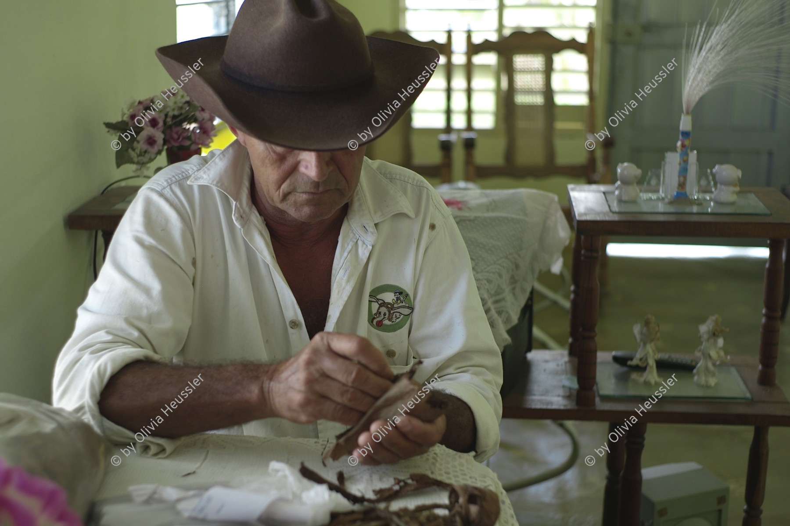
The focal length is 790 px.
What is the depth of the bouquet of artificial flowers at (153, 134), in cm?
212.7
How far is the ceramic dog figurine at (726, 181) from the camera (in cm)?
219.3
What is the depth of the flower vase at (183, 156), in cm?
219.1
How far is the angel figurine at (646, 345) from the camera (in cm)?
224.6
